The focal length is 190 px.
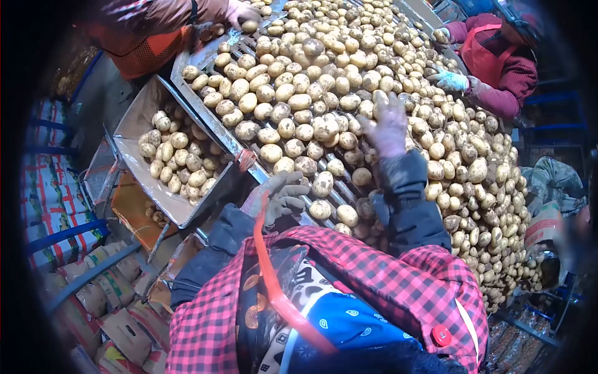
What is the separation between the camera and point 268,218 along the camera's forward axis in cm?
38.1

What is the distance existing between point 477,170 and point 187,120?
90.3cm

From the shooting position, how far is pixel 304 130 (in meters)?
0.44

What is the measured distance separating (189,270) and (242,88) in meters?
0.44

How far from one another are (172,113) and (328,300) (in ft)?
2.29

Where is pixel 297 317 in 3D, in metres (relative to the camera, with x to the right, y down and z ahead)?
(-0.011, 0.083, 0.107)

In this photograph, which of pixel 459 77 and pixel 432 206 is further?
pixel 459 77

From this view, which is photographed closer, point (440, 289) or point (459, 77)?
point (440, 289)

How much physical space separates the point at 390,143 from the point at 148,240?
1.30 m

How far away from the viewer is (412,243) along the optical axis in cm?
31.0

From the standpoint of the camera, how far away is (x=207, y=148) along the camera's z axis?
1.724 feet

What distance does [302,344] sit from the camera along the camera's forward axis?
0.348ft

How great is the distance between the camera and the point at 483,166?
368mm

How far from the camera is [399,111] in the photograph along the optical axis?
364mm

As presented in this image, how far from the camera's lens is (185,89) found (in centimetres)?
37.5

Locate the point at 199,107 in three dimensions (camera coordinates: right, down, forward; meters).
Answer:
(-0.287, -0.211, 0.386)

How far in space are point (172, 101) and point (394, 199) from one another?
2.367 ft

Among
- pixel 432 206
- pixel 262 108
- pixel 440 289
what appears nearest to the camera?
pixel 440 289

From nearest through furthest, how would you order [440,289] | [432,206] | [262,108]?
[440,289] → [432,206] → [262,108]

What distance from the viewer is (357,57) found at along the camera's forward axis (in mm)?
459

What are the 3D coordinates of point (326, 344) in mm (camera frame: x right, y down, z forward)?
(8, 104, 99)

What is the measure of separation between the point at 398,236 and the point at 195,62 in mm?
747
